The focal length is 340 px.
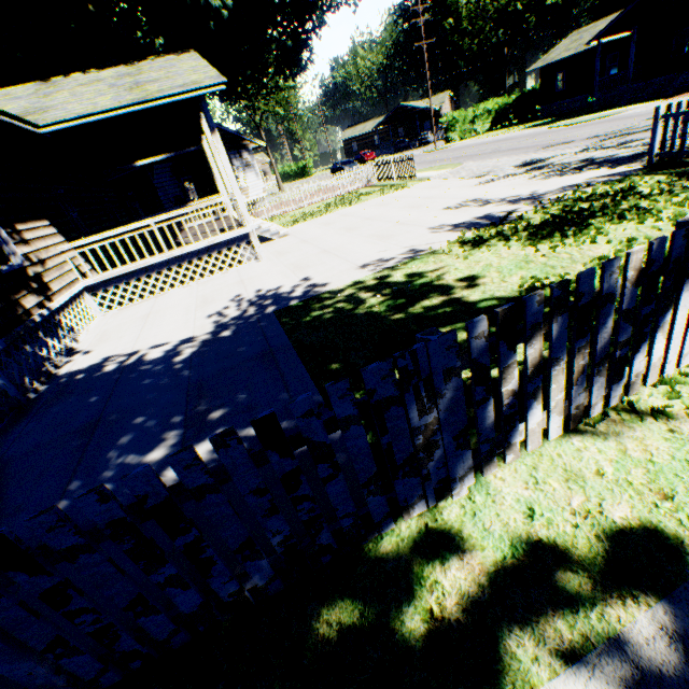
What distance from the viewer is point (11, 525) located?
3.36 meters

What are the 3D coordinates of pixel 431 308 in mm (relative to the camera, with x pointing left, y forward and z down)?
(-1267, 5035, -527)

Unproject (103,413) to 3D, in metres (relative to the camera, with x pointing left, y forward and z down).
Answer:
(3.39, 4.86, 0.98)

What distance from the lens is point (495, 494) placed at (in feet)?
7.75

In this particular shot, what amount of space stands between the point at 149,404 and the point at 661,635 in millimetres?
5258

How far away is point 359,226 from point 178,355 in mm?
7848

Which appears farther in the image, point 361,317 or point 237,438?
point 361,317

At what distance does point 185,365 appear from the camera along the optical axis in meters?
5.56

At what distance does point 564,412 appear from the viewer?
2.52 meters

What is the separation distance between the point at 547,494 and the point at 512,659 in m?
0.97

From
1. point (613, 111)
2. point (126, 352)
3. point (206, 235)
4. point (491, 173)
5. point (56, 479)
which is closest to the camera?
point (56, 479)

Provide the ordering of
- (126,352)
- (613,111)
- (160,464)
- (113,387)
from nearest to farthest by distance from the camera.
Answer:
(160,464), (113,387), (126,352), (613,111)

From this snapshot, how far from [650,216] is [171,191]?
2327cm

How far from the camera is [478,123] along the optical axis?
37938 millimetres

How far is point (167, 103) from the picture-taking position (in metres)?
8.38

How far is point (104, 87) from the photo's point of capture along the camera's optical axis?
9.60m

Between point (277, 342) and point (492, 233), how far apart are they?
5.18m

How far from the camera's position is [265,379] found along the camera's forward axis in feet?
14.8

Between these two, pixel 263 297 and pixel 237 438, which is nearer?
pixel 237 438

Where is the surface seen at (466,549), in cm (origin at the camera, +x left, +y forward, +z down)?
(-75, 211, 126)

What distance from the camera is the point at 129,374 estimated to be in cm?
586

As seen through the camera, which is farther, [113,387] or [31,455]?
[113,387]

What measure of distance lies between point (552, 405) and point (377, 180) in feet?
74.1
